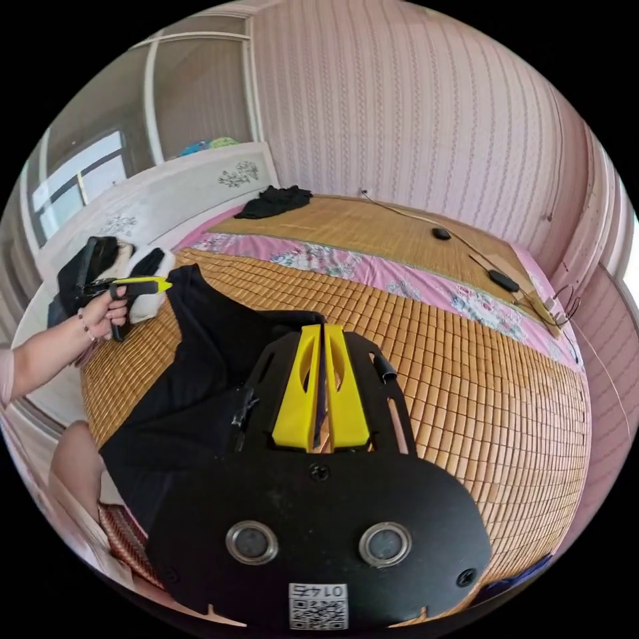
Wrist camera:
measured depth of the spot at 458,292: 21.0 inches.
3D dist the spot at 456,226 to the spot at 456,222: 5.1 inches.
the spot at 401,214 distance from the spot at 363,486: 54.2 inches.
